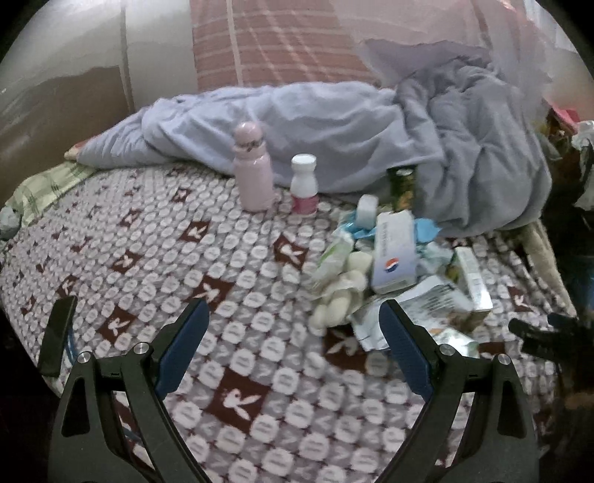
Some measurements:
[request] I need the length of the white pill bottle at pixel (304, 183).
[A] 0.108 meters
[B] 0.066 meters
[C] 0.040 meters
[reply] A
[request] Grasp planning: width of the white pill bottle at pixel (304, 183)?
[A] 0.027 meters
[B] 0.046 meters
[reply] B
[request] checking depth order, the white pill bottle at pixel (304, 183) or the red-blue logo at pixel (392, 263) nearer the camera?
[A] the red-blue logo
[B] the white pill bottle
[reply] A
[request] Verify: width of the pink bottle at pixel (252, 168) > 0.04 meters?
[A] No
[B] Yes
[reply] B
